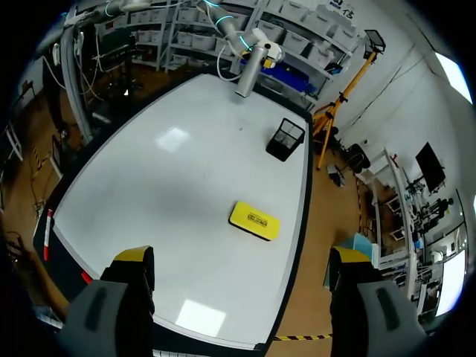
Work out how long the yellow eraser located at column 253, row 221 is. about 111 millimeters
